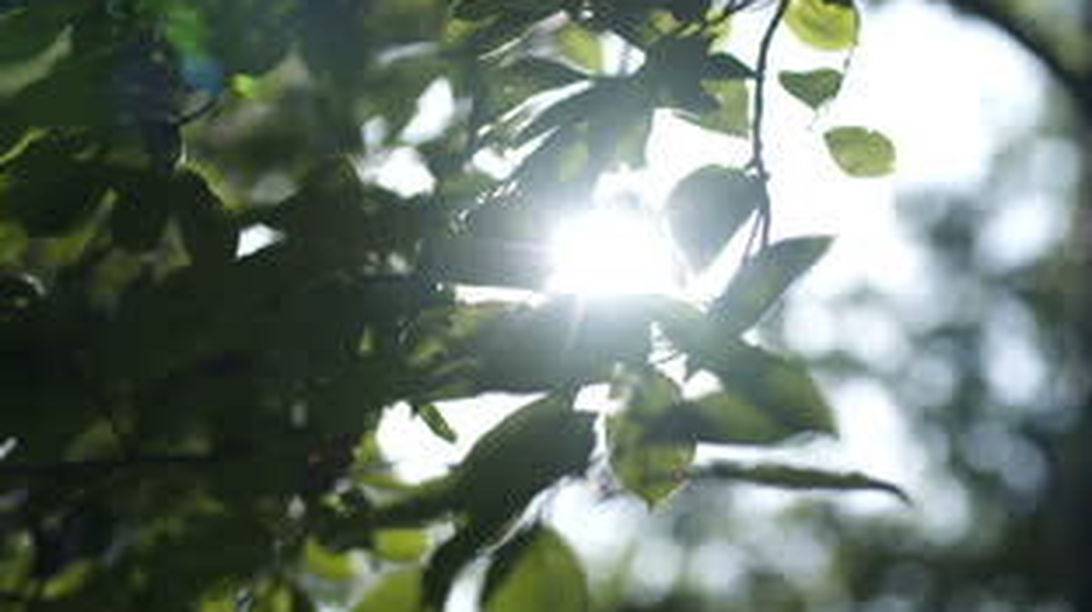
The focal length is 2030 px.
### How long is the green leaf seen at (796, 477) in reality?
The overall length of the green leaf seen at (796, 477) works out to 9.5 centimeters.

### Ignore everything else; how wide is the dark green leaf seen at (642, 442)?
The span of the dark green leaf seen at (642, 442) from edge to edge is 3.3 centimeters.

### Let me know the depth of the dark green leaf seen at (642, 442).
Measured from the camera, the dark green leaf seen at (642, 442) is 81.5 centimeters away.

